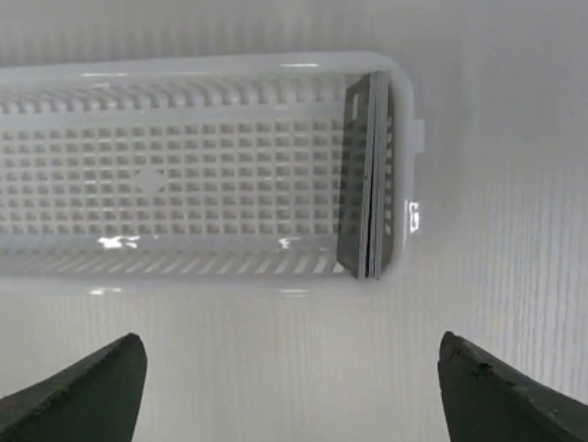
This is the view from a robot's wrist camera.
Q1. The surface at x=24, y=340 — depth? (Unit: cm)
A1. around 32.3 centimeters

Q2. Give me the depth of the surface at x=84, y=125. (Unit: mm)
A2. around 301 millimeters

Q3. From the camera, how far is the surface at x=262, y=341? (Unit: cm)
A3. around 30.0 centimeters

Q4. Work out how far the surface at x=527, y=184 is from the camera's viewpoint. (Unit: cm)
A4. around 27.2 centimeters

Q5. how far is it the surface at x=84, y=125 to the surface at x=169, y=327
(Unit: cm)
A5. around 11.7 centimeters

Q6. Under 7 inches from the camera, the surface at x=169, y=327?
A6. nope

